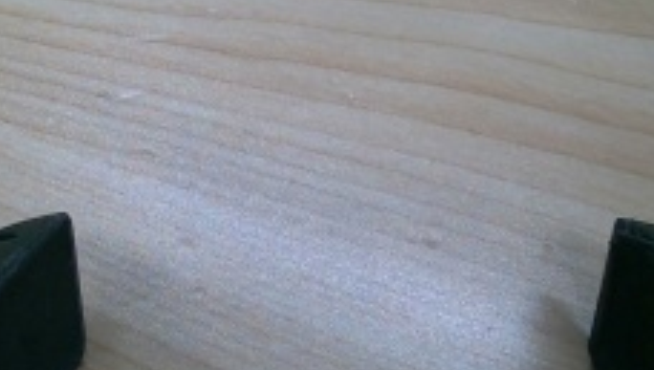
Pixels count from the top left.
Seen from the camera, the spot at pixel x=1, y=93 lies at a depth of 0.12 m.
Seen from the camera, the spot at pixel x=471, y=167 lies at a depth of 0.12 m.
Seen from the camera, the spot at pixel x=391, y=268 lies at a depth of 0.11 m.
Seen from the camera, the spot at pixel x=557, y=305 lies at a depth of 0.11 m.
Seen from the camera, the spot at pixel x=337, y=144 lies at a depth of 0.12 m.
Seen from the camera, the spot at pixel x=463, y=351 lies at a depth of 0.10 m.
